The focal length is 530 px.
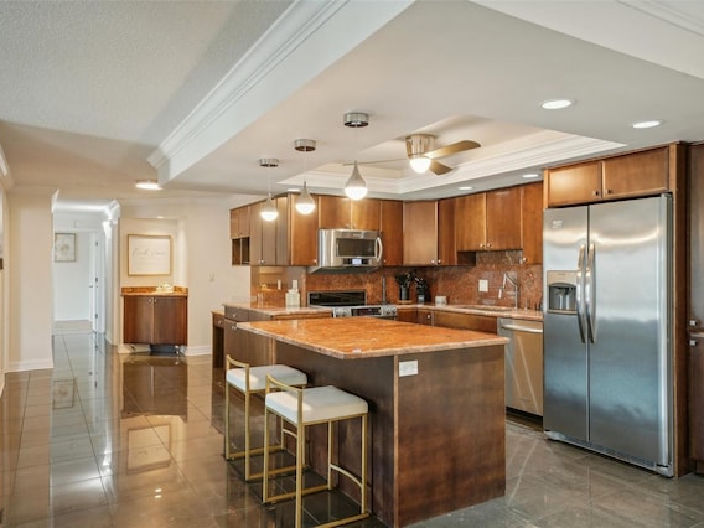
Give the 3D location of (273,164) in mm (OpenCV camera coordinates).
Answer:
(-583, -741, 3937)

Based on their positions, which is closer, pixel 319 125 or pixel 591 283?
pixel 319 125

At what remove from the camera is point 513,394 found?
15.3ft

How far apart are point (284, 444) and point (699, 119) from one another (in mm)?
3319

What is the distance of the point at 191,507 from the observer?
290 cm

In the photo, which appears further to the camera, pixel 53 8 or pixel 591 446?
pixel 591 446

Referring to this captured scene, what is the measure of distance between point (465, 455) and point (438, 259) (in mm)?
3358

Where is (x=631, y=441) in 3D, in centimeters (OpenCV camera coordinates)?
(185, 118, 345)

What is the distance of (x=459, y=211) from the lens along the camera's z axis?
19.1ft

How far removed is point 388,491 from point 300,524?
47 centimetres

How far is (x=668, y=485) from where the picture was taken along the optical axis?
3185 millimetres

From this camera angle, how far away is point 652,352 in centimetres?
335

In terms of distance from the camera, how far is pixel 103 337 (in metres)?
9.81

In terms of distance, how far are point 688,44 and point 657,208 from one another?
149cm

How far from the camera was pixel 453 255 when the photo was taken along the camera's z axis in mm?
5910

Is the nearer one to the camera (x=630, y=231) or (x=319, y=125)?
(x=319, y=125)

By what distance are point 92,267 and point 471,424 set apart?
1101 cm

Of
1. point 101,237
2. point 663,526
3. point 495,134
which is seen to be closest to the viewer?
point 663,526

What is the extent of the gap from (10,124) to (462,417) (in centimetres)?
367

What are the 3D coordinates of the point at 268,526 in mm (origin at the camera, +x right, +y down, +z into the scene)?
(-423, 1329, 2688)

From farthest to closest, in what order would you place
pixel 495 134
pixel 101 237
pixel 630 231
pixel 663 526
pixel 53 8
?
pixel 101 237 → pixel 495 134 → pixel 630 231 → pixel 663 526 → pixel 53 8

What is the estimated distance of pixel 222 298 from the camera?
824 centimetres

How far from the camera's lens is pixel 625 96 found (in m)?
2.40
